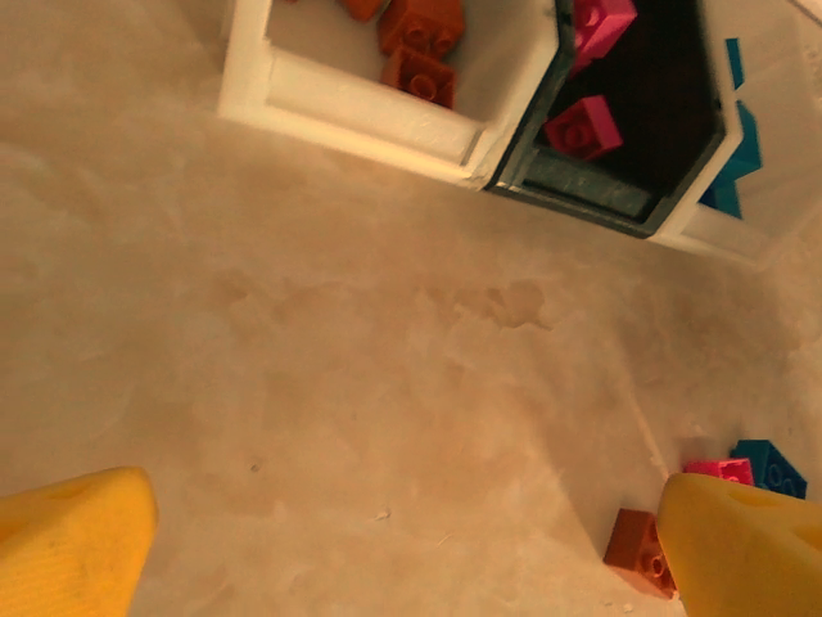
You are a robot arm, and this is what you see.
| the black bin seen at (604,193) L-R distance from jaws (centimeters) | right by 10.4 |
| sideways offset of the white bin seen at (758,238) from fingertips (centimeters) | right by 23.1 |
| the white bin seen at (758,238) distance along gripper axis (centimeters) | 24.8 |
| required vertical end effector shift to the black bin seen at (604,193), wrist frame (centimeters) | up by 1.2 |
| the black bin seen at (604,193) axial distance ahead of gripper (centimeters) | 19.7 |
